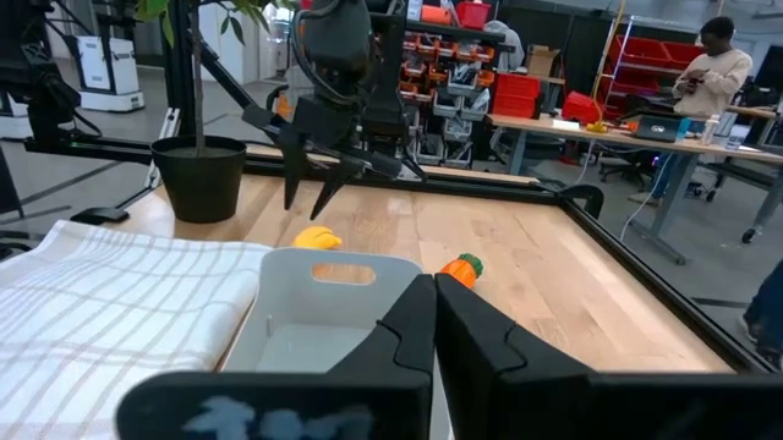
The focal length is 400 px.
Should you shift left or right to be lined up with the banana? Left
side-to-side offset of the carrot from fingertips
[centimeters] 7.2 cm right
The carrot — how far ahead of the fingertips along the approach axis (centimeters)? 30.1 cm
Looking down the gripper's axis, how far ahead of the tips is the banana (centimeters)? 32.5 cm
